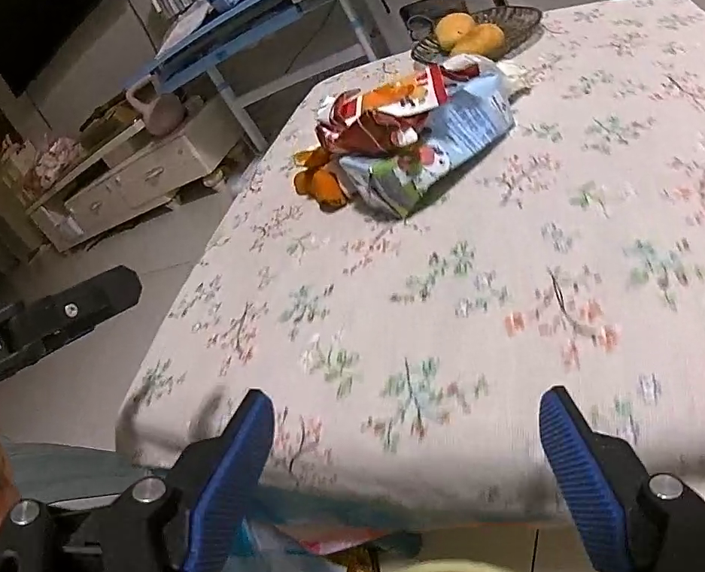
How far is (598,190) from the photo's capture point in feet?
0.737

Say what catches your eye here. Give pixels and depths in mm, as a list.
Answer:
- table [633,266]: 180 mm
- red snack wrapper [381,119]: 264 mm
- crumpled blue-and-white carton [434,153]: 277 mm

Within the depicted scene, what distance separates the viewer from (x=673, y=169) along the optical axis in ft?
0.668

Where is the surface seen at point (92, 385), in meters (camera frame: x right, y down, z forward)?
(-0.880, 0.328, 1.352)

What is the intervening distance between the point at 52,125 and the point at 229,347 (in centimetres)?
275.8

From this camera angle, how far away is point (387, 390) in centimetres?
20.5

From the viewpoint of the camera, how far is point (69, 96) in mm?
2016

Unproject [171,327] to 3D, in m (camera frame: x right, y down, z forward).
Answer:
(-0.142, 0.032, 0.340)

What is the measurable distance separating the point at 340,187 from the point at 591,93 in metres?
0.205

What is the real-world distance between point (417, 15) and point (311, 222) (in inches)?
44.25

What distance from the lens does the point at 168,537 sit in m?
0.069

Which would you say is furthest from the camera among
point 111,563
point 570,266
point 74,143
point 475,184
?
point 74,143

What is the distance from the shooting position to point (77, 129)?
85.47 inches

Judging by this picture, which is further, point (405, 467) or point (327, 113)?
point (327, 113)

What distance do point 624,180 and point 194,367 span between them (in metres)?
0.287

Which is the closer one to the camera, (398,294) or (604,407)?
(604,407)

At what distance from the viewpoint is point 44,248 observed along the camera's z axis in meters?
3.082

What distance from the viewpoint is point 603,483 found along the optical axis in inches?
2.79
